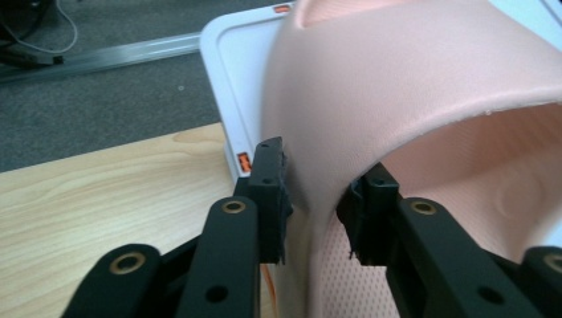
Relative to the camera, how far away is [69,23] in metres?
1.104

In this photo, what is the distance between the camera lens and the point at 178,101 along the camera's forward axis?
1047 mm

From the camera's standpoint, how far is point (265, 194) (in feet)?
0.260

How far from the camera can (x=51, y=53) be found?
1029mm

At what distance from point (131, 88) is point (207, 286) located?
1.162 m

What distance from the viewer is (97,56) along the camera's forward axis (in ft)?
3.491

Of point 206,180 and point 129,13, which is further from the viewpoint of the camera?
point 129,13

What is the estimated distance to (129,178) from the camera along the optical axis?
0.981 feet

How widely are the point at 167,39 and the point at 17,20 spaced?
538 mm

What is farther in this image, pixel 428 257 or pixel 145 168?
pixel 145 168

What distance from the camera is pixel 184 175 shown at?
0.306 metres

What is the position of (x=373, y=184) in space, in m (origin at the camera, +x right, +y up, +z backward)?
(0.026, -0.007, -0.080)

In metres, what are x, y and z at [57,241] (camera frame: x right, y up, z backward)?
(-0.214, -0.079, -0.273)

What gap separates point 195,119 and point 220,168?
0.772 m

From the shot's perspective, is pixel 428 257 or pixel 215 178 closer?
pixel 428 257

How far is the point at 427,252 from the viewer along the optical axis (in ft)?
0.196

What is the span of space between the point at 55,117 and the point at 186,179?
96.9 centimetres

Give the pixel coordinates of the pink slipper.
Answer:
[410,85]
